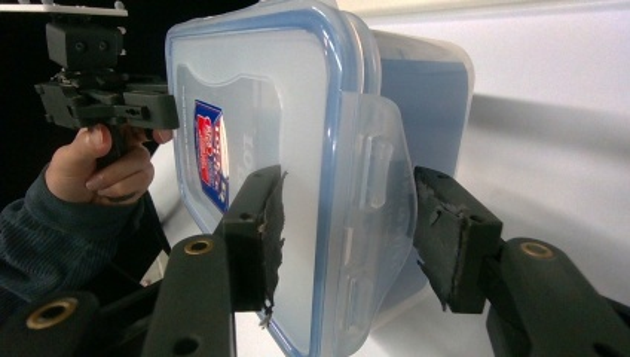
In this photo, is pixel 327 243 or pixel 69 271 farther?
pixel 69 271

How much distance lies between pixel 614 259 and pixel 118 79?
33.5cm

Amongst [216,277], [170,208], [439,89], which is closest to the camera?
[216,277]

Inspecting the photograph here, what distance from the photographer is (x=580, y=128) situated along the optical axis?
0.15m

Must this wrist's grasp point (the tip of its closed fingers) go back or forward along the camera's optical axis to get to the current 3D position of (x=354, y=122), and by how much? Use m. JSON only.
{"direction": "back", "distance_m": 0.031}

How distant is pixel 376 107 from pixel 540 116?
125mm

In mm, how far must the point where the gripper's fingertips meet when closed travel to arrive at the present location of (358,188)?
26

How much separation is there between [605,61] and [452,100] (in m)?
0.09

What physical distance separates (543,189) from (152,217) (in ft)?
1.44

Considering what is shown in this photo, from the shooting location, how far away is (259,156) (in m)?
0.14

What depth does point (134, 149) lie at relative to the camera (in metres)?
0.29

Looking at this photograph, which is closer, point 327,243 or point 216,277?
point 216,277

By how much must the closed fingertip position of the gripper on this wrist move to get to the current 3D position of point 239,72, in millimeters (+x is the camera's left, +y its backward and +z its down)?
(43, -34, -55)

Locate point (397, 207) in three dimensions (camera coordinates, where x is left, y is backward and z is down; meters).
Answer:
(-0.025, -0.099, 0.009)

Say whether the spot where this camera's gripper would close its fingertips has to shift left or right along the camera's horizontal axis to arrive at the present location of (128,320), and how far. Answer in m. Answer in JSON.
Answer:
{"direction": "left", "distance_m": 0.045}

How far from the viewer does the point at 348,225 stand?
89mm

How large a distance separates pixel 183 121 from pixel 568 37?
243 mm

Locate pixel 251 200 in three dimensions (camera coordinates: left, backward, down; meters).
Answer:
(0.016, -0.080, 0.005)

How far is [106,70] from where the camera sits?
0.27 meters

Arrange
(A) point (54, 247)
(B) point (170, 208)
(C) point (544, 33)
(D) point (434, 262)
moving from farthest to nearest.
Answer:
1. (B) point (170, 208)
2. (A) point (54, 247)
3. (C) point (544, 33)
4. (D) point (434, 262)

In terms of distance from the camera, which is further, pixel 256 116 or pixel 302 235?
pixel 256 116

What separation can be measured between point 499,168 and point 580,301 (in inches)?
4.79

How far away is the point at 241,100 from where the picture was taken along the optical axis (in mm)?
153

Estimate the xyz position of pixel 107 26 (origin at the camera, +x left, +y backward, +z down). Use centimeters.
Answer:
(17.3, -26.8, -12.7)

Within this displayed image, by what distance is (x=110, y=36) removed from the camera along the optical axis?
0.26m

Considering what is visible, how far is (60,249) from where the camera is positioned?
1.053 ft

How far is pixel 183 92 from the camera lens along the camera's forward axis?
0.23 m
